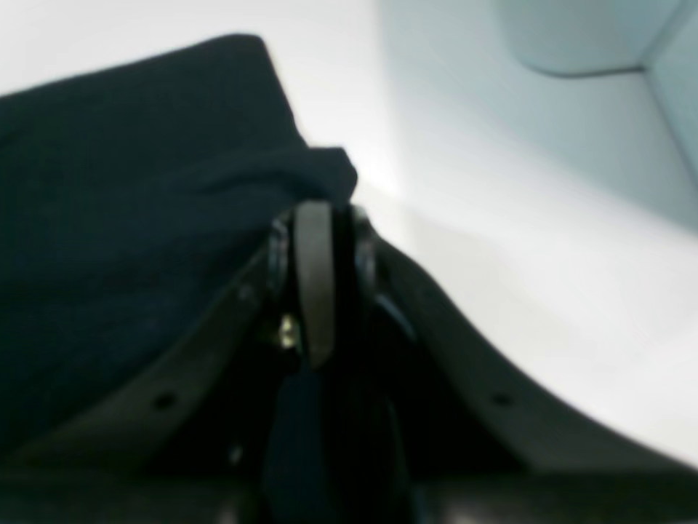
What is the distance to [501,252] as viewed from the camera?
6.63 inches

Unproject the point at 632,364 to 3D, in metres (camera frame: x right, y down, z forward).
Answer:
(0.105, 0.038, 0.150)

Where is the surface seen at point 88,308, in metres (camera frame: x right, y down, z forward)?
(-0.098, 0.017, 0.146)

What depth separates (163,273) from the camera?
15.1 centimetres

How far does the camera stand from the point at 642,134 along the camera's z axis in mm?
192

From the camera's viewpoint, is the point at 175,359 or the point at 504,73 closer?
the point at 175,359

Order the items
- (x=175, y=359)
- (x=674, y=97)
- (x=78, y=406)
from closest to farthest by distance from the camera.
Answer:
(x=175, y=359) < (x=78, y=406) < (x=674, y=97)

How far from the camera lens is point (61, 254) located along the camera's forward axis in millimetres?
151

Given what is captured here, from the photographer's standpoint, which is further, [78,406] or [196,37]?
[196,37]

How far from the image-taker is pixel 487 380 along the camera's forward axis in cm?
6.2

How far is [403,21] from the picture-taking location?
0.734ft

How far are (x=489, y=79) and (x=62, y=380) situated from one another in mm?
230

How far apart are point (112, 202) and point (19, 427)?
0.289ft

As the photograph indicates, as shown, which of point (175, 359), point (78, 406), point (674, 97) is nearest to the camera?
point (175, 359)

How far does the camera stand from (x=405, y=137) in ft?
0.63

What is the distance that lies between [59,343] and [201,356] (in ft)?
0.36

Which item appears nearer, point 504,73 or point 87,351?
point 87,351

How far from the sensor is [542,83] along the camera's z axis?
0.20m

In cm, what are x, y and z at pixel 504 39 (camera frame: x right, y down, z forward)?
(8.4, -12.0, 21.7)

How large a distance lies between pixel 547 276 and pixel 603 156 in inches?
2.77

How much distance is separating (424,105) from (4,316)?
0.660 feet

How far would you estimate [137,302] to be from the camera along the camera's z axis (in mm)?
148

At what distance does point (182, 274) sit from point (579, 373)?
0.15 meters
